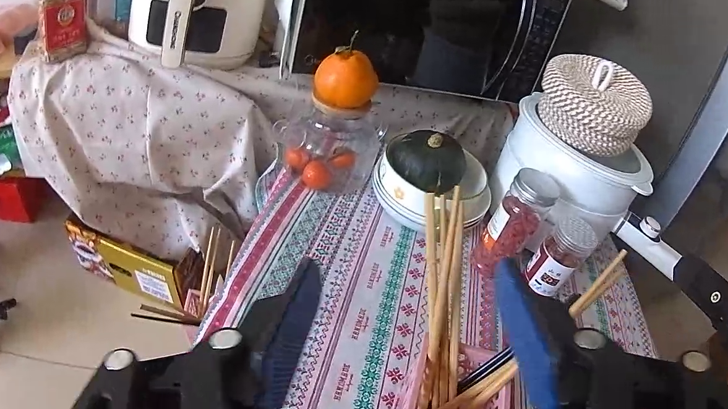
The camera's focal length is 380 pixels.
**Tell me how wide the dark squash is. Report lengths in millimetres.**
approximately 111 millimeters

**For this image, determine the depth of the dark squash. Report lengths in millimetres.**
approximately 497 millimeters

